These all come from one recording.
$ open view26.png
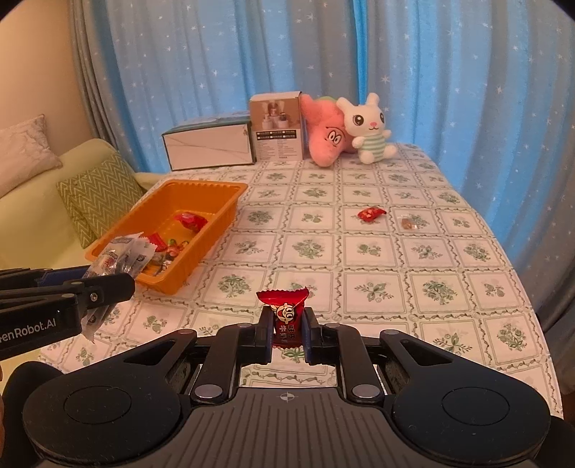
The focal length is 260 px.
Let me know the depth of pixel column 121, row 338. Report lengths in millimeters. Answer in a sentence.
The depth of pixel column 121, row 338 is 324 mm.

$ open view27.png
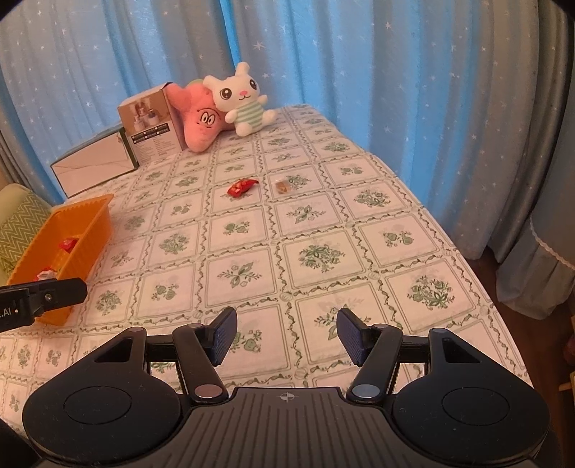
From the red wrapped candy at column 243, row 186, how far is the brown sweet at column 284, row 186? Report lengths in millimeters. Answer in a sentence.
The distance from the red wrapped candy at column 243, row 186 to the brown sweet at column 284, row 186 is 67 mm.

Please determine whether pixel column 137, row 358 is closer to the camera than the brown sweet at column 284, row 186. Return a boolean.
True

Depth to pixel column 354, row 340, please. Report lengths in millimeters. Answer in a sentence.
The distance from the camera to pixel column 354, row 340 is 101 mm.

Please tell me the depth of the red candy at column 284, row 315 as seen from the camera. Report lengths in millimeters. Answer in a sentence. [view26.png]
Measured from the camera, the red candy at column 284, row 315 is 131 mm away.

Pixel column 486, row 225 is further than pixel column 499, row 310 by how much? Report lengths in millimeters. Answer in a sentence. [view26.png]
The distance from the camera to pixel column 486, row 225 exceeds that to pixel column 499, row 310 by 144 mm.

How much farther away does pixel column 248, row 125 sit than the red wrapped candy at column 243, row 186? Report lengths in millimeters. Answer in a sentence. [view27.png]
Pixel column 248, row 125 is farther from the camera than the red wrapped candy at column 243, row 186 by 156 mm.

